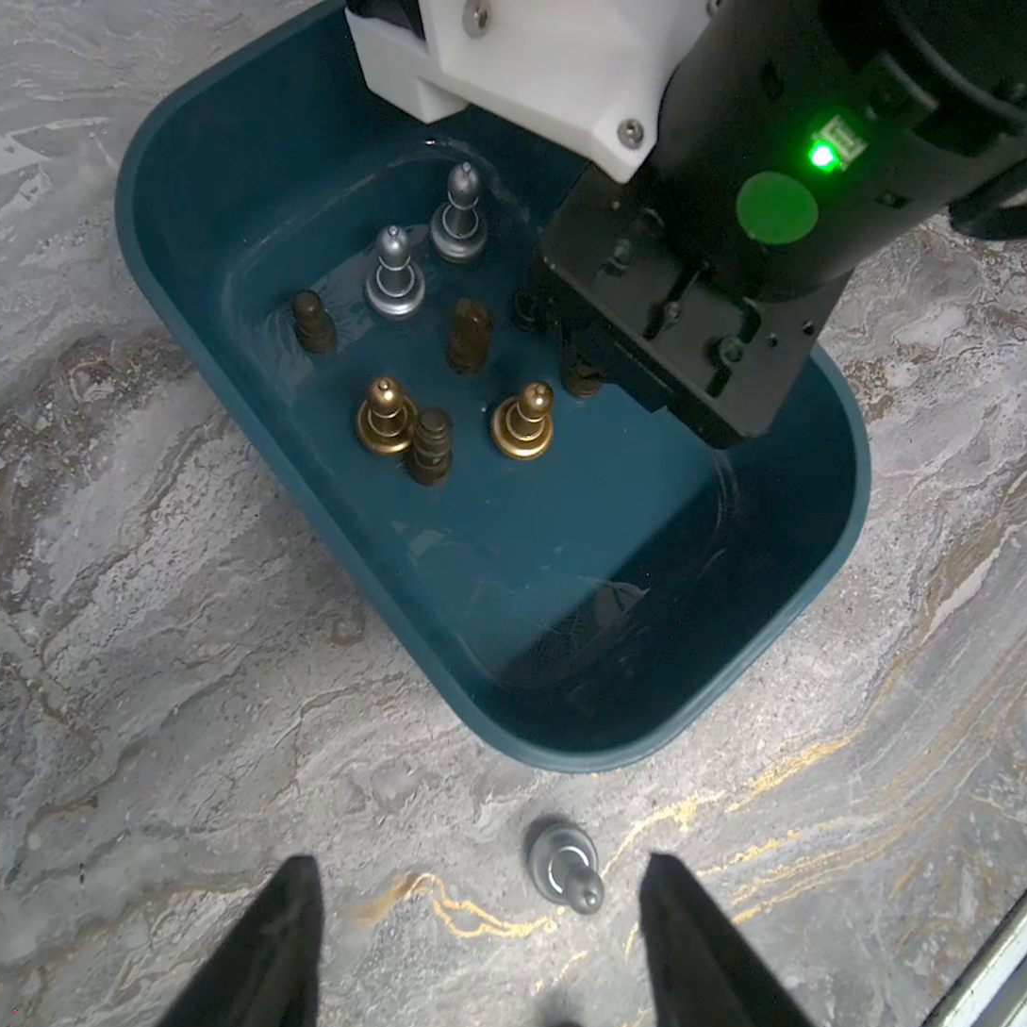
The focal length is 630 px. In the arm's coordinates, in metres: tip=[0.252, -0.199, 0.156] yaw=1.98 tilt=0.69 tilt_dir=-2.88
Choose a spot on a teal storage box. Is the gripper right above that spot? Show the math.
Teal storage box: at (854, 511)
Spot straight below the gripper: (442, 767)
Error right in the picture ≈ 0.125 m
Error up in the picture ≈ 0.078 m
Picture right, in the arm's axes = (cos(yaw), sin(yaw)) = (cos(1.98), sin(1.98)) = (-0.398, 0.917)
Picture up, in the arm's axes = (-sin(yaw), cos(yaw)) = (-0.917, -0.398)
Move = error right · picture right + error up · picture up = 0.125 · (-0.398, 0.917) + 0.078 · (-0.917, -0.398) = (-0.121, 0.084) m
Goal = tip + move = (0.252, -0.199) + (-0.121, 0.084) = (0.131, -0.115) m
Distance to move = √((-0.121)² + 0.084²) = 0.147 m
Lined up (within 0.02 m)? 0.147 ≥ 0.02, so no
